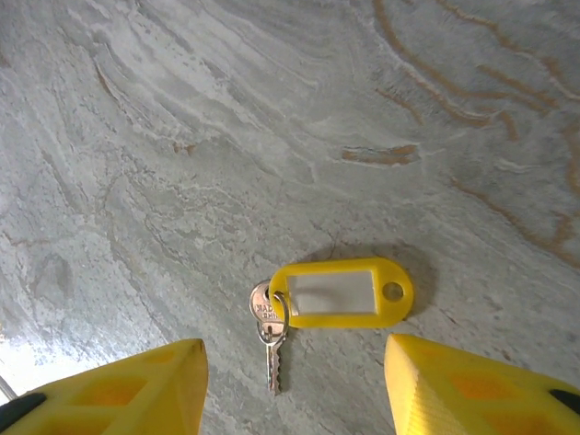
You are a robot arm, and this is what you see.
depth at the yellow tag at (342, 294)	11.7 cm
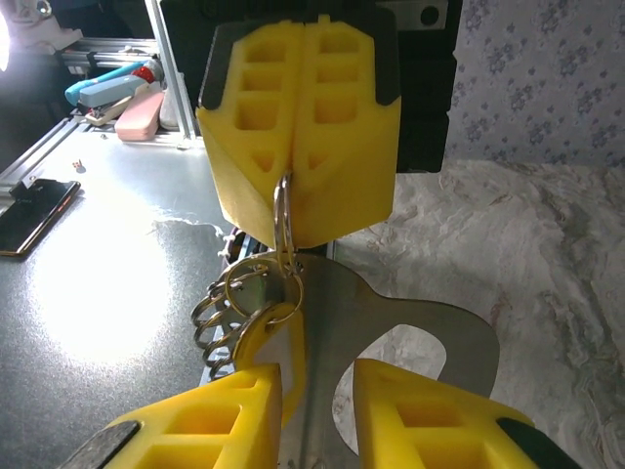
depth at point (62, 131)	77.6 cm
